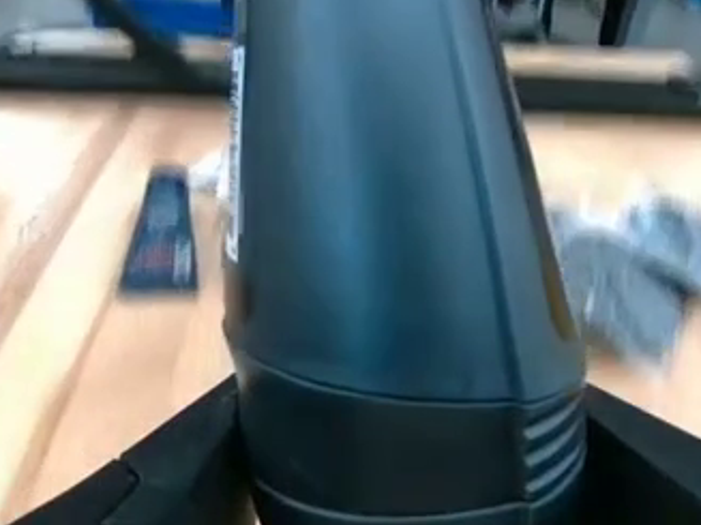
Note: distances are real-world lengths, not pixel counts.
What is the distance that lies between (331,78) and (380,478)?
0.140ft

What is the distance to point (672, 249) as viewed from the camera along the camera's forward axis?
420 mm

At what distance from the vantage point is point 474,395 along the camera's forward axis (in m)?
0.072

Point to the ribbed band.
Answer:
[389,459]

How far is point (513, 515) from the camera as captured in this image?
0.245 feet

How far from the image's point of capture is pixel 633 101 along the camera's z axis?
0.641 metres

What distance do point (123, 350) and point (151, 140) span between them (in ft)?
0.827

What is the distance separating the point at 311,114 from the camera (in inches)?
2.83

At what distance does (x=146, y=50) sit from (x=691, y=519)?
0.616 meters

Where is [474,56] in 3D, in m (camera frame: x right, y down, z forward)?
(0.013, -0.021, 0.072)

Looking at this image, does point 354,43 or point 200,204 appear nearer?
point 354,43

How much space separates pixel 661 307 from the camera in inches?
14.97

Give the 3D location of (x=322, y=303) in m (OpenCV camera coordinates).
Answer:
(-0.003, 0.004, 0.074)

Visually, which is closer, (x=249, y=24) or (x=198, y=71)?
(x=249, y=24)

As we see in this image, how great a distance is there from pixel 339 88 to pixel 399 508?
0.045m

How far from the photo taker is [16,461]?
0.296 meters

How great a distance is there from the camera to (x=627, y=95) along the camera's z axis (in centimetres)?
65.0

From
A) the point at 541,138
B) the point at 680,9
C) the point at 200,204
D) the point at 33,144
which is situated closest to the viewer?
the point at 200,204
